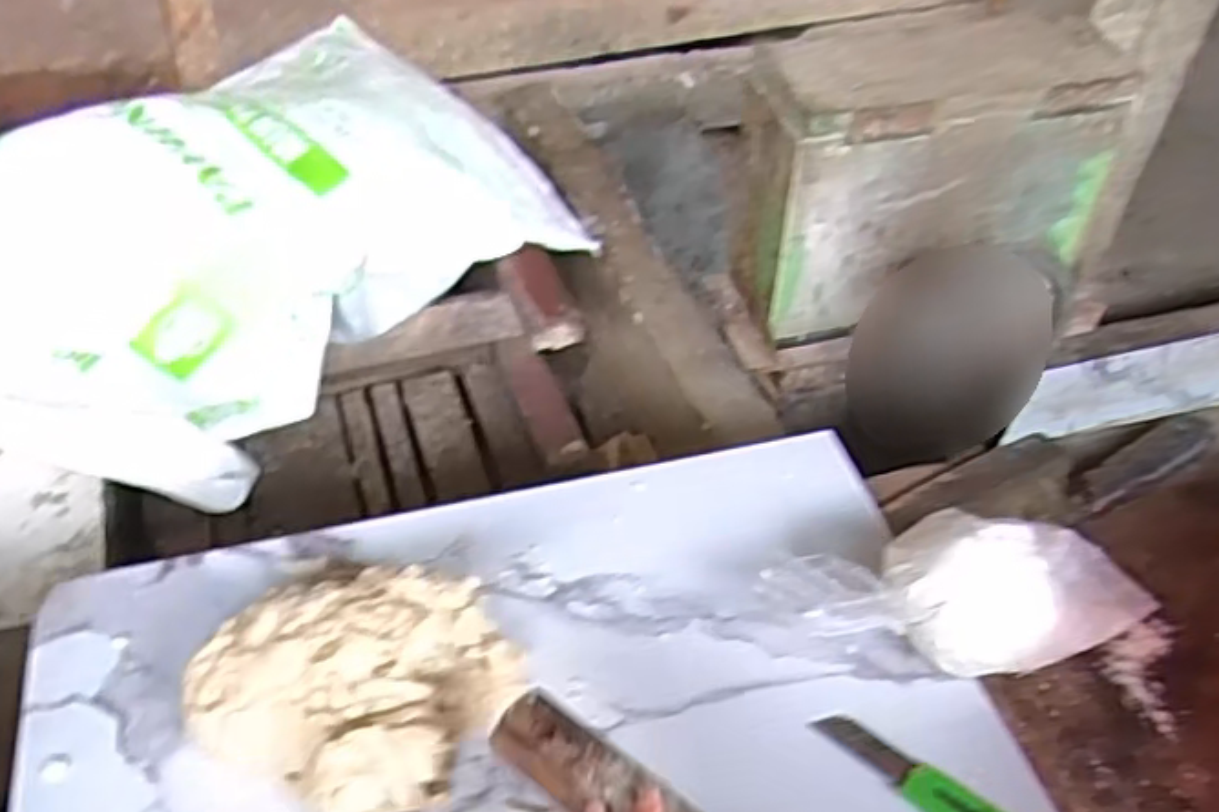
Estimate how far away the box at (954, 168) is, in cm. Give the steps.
Edges: (741, 119), (1128, 119)
Real size ~ 37.9 cm
Size in the image = 1128 - 741 = 387 px
Focal length ~ 1030 px
Depth = focal length * real size / size in the image = 1030 * 37.9 / 387 = 100.9 cm
